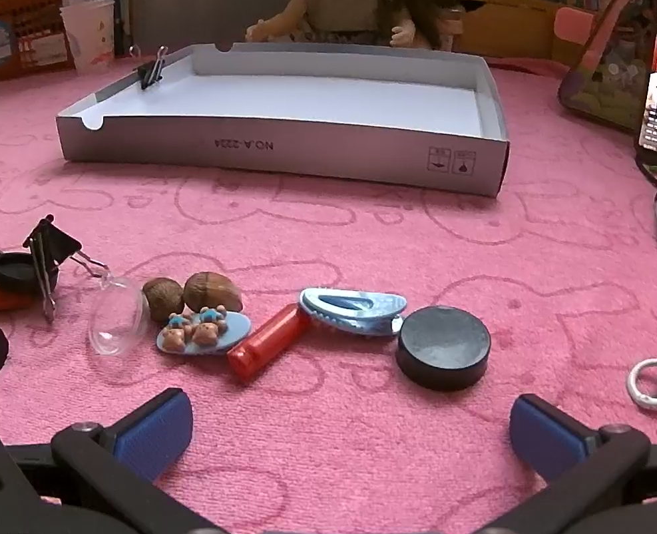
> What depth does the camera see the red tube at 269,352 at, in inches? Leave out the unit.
6.8
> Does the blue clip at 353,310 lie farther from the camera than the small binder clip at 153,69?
nope
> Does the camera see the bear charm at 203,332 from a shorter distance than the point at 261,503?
nope
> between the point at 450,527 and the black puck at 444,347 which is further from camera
black puck at 444,347
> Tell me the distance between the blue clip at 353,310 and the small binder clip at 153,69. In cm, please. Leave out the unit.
35.2
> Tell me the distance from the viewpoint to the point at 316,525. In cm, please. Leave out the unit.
12.7
